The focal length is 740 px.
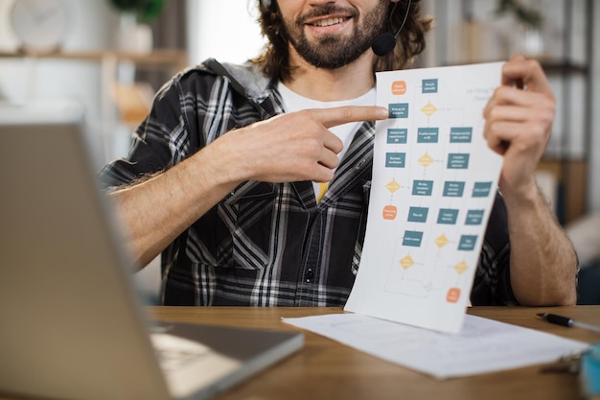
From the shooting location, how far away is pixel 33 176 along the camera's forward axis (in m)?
0.53

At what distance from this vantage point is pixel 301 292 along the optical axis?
129 cm

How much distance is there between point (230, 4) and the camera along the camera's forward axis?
5637 millimetres

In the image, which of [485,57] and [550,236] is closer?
[550,236]

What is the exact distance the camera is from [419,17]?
174 centimetres

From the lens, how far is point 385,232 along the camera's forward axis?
1.03 meters

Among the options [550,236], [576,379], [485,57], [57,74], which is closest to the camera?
[576,379]

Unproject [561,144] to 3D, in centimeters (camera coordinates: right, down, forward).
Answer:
(147, -31, 418)

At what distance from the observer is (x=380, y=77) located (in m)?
1.06

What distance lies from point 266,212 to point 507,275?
43 cm

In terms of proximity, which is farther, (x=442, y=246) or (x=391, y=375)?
(x=442, y=246)

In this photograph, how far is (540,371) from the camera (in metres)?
0.73

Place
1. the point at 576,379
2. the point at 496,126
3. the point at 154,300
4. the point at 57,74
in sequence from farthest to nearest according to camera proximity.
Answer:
1. the point at 57,74
2. the point at 154,300
3. the point at 496,126
4. the point at 576,379

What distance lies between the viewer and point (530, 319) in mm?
982

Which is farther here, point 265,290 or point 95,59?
point 95,59

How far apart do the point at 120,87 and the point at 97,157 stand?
177 inches

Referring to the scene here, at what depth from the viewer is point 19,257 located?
0.57m

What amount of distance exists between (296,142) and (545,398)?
54 cm

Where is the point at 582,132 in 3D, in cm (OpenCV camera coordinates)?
(158, -38, 416)

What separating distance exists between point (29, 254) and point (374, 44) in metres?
0.84

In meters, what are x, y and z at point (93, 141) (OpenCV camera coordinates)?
(-0.14, -0.04, 0.52)

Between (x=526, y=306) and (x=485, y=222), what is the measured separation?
337 mm

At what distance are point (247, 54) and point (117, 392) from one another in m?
5.02
